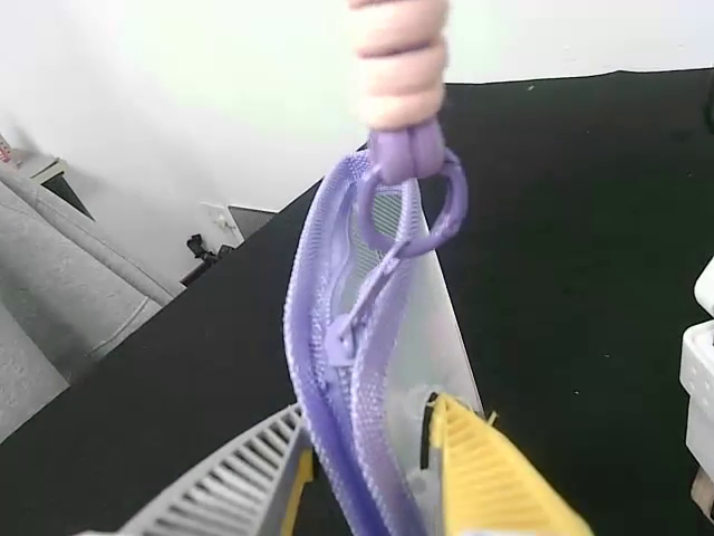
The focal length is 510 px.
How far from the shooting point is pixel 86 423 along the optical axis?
46.3cm

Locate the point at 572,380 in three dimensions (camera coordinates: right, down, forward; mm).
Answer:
(143, 74, 319)

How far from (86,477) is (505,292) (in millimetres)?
368

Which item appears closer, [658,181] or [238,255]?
[658,181]

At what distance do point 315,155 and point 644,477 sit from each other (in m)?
1.198

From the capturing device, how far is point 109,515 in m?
0.378

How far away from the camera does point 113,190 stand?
189.5 centimetres

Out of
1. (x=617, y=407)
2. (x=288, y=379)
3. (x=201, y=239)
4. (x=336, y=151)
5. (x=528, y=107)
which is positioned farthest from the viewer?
(x=201, y=239)

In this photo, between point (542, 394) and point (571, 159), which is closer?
point (542, 394)

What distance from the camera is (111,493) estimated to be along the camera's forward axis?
1.289ft

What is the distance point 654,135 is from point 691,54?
0.585ft

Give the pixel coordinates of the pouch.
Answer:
[430, 335]

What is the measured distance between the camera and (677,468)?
263 millimetres

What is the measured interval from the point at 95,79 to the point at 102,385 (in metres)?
1.547

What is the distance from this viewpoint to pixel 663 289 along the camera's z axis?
341 millimetres

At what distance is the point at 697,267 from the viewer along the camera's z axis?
13.51 inches

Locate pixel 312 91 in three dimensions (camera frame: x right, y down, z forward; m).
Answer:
(-0.076, -0.401, 1.188)

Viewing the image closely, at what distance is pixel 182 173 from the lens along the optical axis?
195.7 cm
